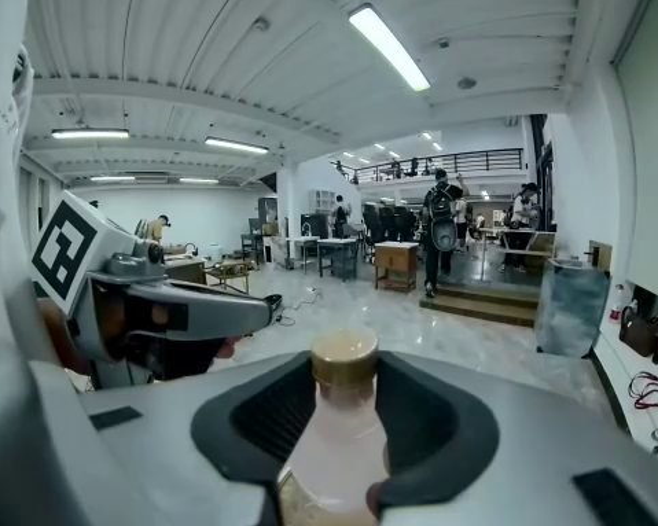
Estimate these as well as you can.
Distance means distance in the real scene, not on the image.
What distance separates the spot at (441, 114) from the spot at (293, 210)? 3.63 m
depth check: the spot at (432, 291) beyond the spot at (293, 210)? (Y/N) N
Give the 3D distance separating the spot at (301, 223) and the spot at (433, 100). 3.66 m
